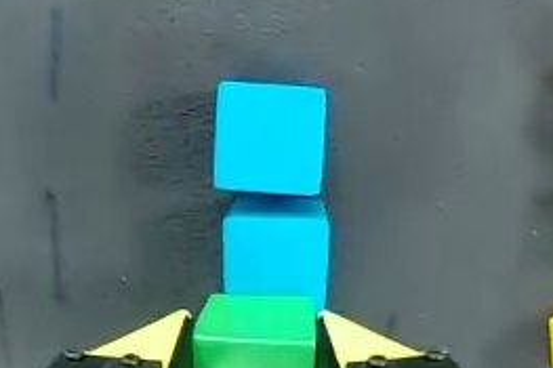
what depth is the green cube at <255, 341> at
9.9 cm

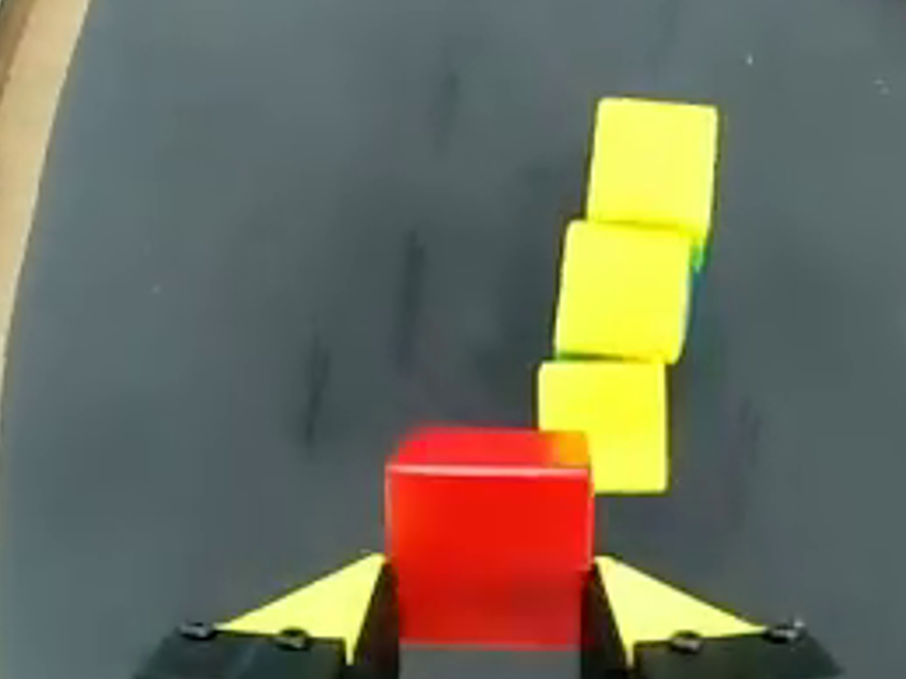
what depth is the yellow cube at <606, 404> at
16.9 cm

